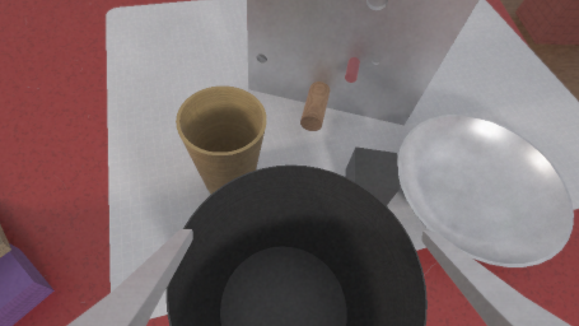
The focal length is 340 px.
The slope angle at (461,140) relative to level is 36°.
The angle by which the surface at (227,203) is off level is 84°.
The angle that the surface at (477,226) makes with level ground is 0°.
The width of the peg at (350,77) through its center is 1.3cm.
